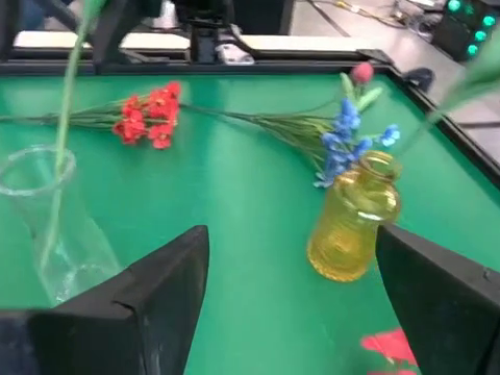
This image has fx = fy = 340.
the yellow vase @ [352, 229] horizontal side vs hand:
Right
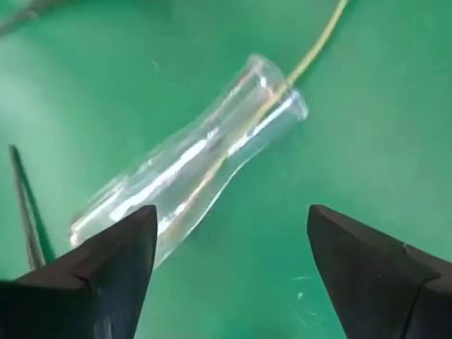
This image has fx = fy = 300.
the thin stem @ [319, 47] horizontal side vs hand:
Right
